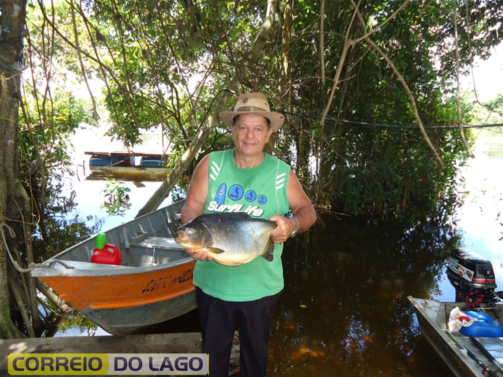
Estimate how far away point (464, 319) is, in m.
3.613
